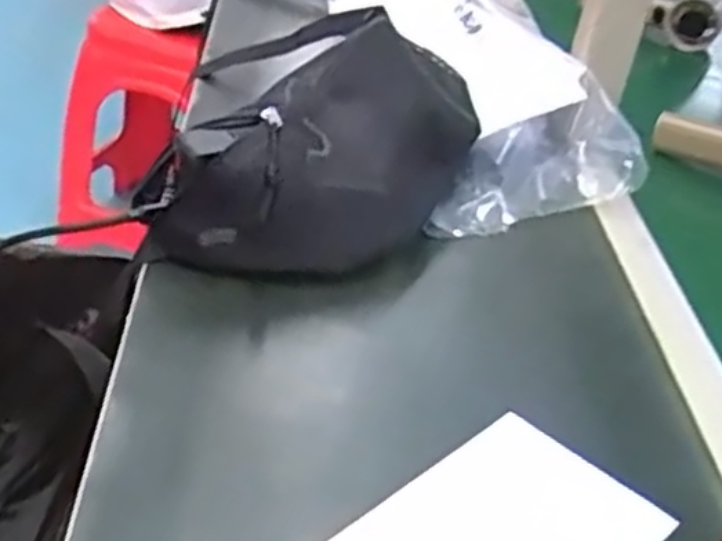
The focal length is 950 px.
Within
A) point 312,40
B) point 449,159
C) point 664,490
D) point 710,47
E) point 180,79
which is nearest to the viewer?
point 664,490

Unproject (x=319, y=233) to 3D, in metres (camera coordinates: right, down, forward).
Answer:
(-0.026, -0.023, 0.590)

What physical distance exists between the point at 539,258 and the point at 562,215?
0.189 feet

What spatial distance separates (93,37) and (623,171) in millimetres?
1149

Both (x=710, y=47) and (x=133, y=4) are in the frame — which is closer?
(x=710, y=47)

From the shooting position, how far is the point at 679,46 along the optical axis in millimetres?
1053

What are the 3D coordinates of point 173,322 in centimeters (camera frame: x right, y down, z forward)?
(-10.8, 3.0, 55.2)

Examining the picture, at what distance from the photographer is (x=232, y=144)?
1.872ft

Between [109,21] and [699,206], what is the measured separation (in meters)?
1.14

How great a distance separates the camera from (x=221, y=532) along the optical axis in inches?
16.76

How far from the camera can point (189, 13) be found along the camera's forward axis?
58.03 inches

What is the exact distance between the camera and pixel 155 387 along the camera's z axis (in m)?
0.51

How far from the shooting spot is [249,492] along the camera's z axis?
44.8 centimetres

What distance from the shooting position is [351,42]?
704 millimetres

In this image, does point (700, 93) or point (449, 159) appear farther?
point (700, 93)

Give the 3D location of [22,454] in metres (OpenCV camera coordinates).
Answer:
(-0.330, 0.180, 0.929)

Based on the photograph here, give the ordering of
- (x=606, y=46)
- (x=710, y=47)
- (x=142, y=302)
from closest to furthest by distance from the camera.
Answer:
(x=142, y=302)
(x=710, y=47)
(x=606, y=46)

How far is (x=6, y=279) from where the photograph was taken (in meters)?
0.82

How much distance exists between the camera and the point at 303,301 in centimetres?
58.3

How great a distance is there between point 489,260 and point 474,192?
76 millimetres

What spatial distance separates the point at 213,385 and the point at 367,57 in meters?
0.30

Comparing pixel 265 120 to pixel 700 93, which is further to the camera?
pixel 700 93

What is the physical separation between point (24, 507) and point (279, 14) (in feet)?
1.88
